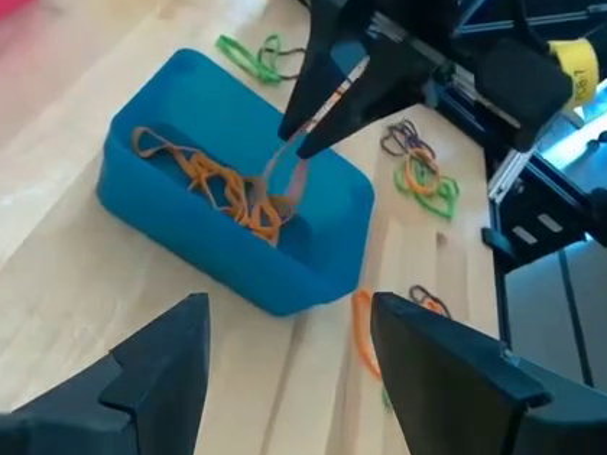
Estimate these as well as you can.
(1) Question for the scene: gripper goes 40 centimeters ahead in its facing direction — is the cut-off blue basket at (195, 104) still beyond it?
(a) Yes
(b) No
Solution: b
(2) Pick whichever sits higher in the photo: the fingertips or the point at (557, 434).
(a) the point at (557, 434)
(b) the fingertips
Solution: b
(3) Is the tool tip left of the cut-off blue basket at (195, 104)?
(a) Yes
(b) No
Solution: b
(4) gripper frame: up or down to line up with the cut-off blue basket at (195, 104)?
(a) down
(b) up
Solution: b
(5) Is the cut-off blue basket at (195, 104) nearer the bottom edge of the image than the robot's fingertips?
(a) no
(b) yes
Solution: a
